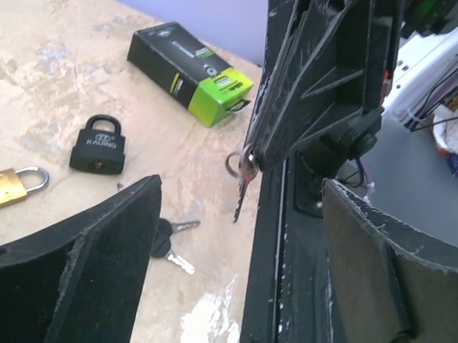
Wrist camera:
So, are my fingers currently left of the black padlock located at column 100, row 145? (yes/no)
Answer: no
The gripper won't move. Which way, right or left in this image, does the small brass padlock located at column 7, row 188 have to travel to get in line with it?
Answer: right
